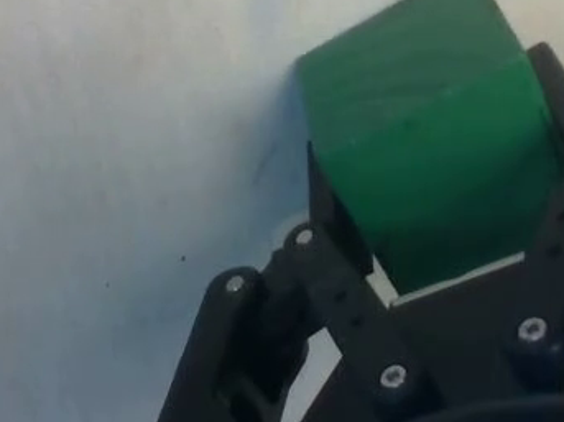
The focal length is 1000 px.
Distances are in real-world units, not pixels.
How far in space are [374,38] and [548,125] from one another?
0.06 m

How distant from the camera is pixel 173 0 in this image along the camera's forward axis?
24.3 centimetres

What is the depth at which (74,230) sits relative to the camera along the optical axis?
0.27 m

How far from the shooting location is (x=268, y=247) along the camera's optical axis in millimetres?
284

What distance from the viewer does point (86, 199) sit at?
26.8cm

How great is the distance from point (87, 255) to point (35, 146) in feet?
0.12

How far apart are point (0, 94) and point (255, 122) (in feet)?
0.21

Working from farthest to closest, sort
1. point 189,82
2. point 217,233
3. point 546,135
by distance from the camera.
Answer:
point 217,233, point 189,82, point 546,135

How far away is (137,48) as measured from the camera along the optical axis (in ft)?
0.81

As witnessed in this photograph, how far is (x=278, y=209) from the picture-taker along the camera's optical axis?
0.28 meters

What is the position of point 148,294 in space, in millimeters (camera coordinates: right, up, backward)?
(-38, -24, -287)

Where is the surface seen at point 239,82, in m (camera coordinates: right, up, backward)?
(-0.011, 0.033, -0.257)

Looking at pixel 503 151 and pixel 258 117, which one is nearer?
pixel 503 151

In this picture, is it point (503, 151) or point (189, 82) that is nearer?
point (503, 151)

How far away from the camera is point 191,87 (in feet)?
0.84

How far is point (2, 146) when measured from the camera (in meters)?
0.26

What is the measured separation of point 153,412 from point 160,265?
0.06 m

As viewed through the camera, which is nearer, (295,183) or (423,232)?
(423,232)

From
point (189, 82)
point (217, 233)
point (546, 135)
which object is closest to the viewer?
point (546, 135)

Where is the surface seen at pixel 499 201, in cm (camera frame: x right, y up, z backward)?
(4.4, 0.2, -20.4)

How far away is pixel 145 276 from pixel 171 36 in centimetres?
7.2

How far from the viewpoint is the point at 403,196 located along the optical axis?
206 millimetres

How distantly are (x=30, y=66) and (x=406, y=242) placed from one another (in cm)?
10.3
